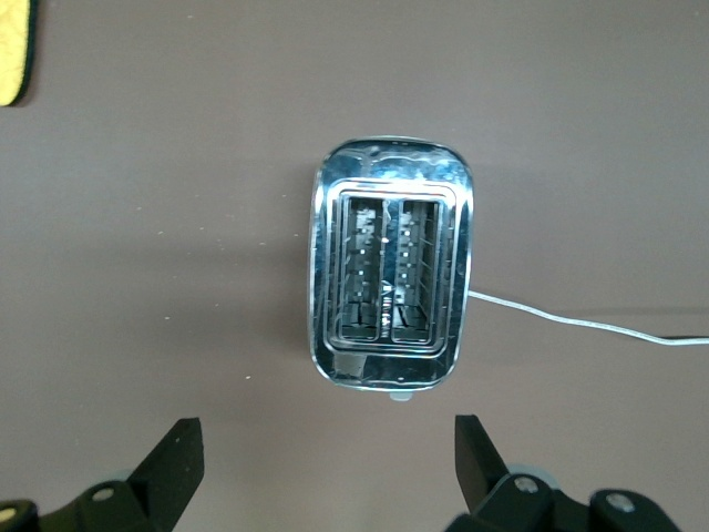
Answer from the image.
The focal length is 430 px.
Of the surface at (501, 481) and the surface at (103, 217), which one is farther from the camera?
Answer: the surface at (103, 217)
How far would I have to move to get from the surface at (54, 417) to the surface at (103, 217) in a straight line?
Answer: 311 mm
Quick one: depth of the surface at (491, 406)?
Answer: 619 mm
What's the z-distance of the surface at (212, 213) from the camera?
Answer: 585 mm
